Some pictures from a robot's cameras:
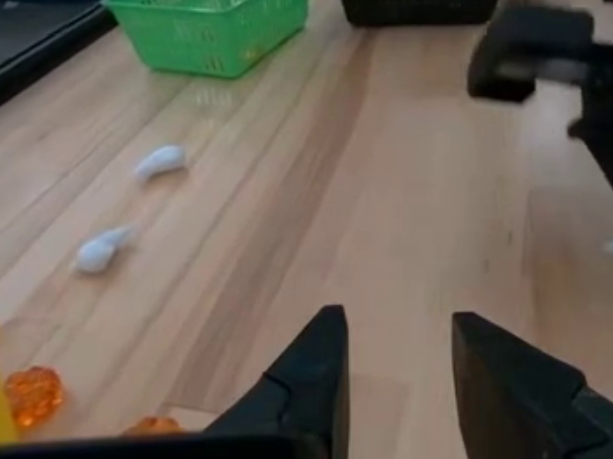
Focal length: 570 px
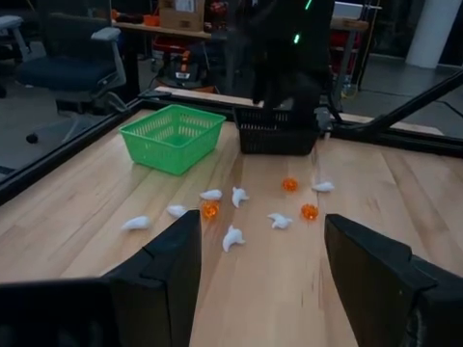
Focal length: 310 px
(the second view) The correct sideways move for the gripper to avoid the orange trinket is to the left.
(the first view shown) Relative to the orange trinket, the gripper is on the right.
